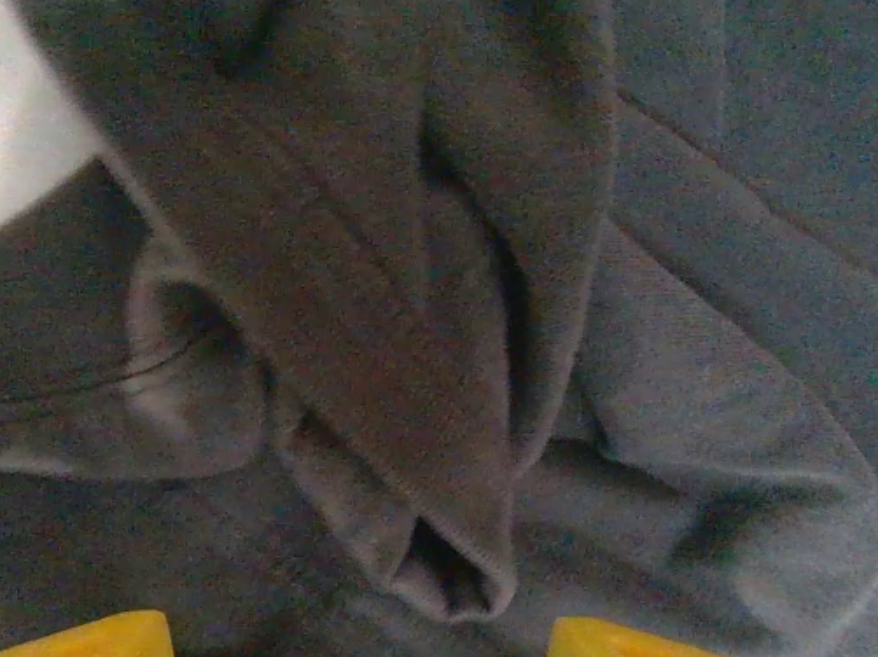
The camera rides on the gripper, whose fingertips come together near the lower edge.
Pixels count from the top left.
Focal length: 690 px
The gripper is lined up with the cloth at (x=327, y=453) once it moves 0.2 in to the left and 0.1 in up.
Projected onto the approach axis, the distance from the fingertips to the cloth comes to 1.8 in.
